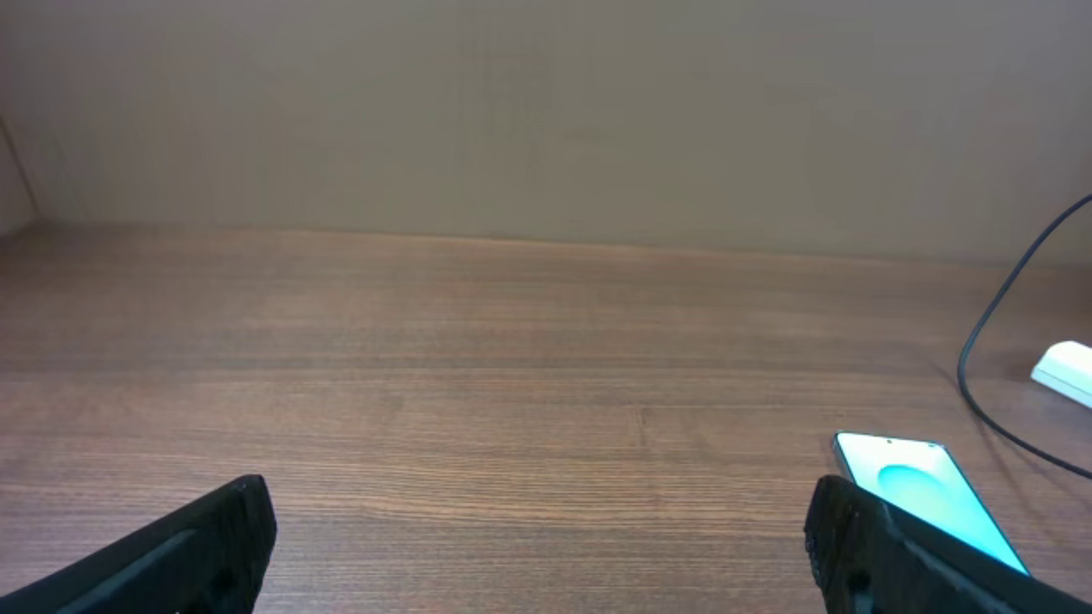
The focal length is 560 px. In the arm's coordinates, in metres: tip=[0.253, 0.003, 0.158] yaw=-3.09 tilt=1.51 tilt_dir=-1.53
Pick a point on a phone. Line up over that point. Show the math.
Phone: at (905, 469)
Spot straight below the gripper: below the image
Offset right in the image ≈ 0.229 m
Offset up in the image ≈ 0.177 m
Image right, in the arm's axes = (cos(yaw), sin(yaw)) = (cos(-3.09), sin(-3.09)) = (-0.999, -0.052)
Image up, in the arm's axes = (-sin(yaw), cos(yaw)) = (0.052, -0.999)
Move = offset right × image right + offset up × image up = 0.229 × (-0.999, -0.052) + 0.177 × (0.052, -0.999) = (-0.220, -0.189) m
New position = tip + move = (0.253, 0.003) + (-0.220, -0.189) = (0.033, -0.186) m
Length of the move = √((-0.220)² + (-0.189)²) = 0.290 m
Lined up before moving (within 0.02 m)? 0.290 ≥ 0.02, so no
